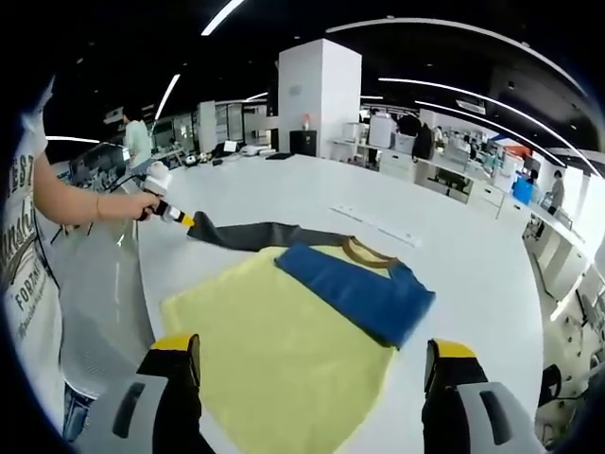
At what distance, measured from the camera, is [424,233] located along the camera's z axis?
527 mm

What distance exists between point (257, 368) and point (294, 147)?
2.950 meters

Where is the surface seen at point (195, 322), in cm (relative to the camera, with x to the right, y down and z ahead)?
(-19.0, 12.6, 27.5)

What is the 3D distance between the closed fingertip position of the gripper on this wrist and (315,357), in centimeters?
15.1

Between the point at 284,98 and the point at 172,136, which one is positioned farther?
the point at 172,136

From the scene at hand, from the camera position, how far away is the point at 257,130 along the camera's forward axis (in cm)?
565.0

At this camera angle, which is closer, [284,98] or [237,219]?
[237,219]

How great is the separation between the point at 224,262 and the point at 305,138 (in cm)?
263.9

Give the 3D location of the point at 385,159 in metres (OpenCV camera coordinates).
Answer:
(0.924, -1.066, 2.175)

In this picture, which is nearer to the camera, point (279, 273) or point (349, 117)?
point (279, 273)

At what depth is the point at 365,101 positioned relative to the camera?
17.183 ft

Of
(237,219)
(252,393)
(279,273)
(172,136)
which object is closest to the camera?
(252,393)

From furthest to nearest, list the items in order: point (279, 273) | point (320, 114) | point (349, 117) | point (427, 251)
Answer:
1. point (349, 117)
2. point (320, 114)
3. point (427, 251)
4. point (279, 273)

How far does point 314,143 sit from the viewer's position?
263.8 centimetres

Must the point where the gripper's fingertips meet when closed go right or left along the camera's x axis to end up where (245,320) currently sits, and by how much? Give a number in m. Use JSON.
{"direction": "left", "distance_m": 0.113}

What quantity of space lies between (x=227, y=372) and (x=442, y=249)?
55.8cm

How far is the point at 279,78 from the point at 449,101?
5232mm

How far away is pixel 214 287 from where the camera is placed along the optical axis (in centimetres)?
34.3

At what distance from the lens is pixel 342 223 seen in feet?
1.811

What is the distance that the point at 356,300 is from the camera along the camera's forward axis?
32.5cm

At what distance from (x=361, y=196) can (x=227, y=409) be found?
29.58 inches

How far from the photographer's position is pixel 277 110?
9.265ft

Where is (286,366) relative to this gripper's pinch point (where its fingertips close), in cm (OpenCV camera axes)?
(-4.2, 10.5, 10.3)

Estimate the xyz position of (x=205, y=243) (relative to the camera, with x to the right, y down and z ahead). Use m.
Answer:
(-0.267, -0.006, 0.464)

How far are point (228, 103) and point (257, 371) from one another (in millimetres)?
6893

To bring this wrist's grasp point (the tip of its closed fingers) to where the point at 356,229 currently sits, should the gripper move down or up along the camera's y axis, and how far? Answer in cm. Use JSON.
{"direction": "up", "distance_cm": 10.0}

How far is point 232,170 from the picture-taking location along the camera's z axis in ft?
3.543
